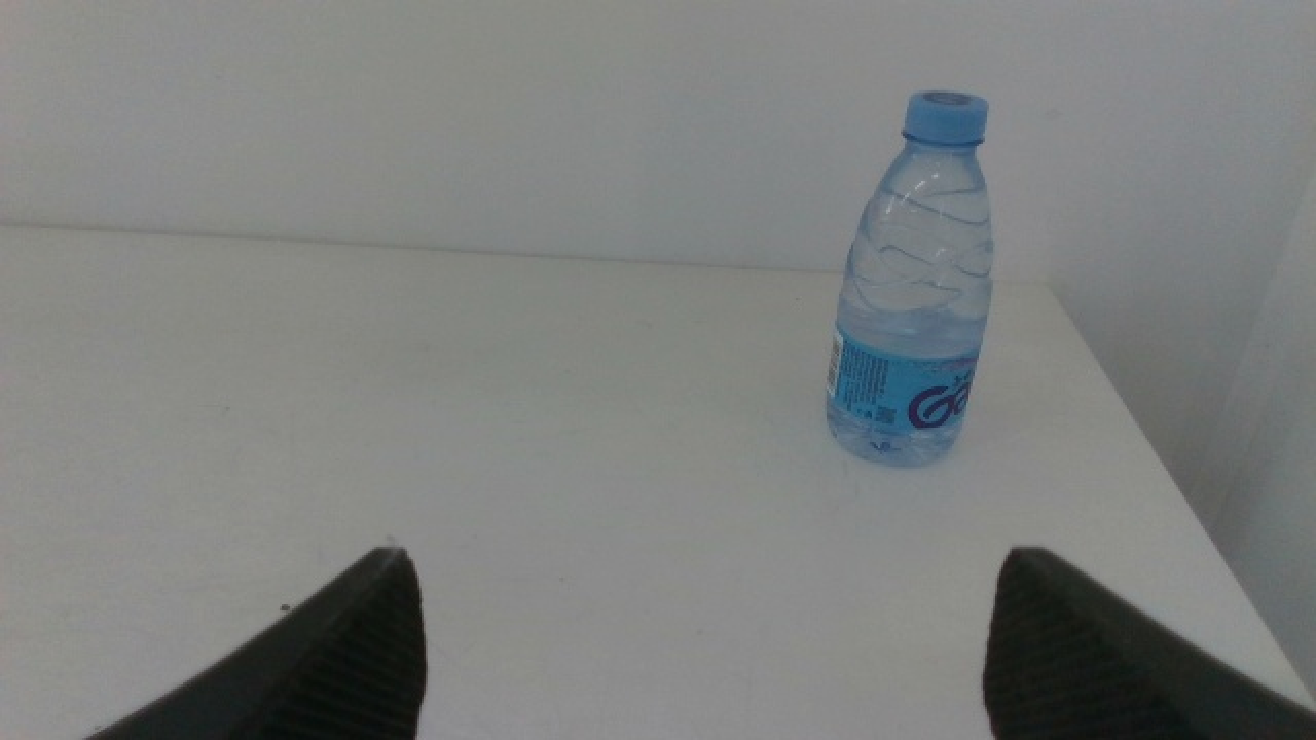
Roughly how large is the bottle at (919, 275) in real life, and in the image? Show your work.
Physical size ≈ 16.4 cm
Endpoints: (879, 460), (960, 93)
Apparent size = √((960 − 879)² + (460 − 93)²) = 376 px
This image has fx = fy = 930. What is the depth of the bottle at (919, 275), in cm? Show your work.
Distance = focal length × physical size / apparent size = 930 × 16.4 / 376 = 40.6 cm
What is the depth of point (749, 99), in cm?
57.9
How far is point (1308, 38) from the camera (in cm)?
53.4
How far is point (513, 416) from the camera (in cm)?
46.1
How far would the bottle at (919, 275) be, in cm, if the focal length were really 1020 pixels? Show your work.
Distance = focal length × physical size / apparent size = 1020 × 16.4 / 376 = 44.5 cm
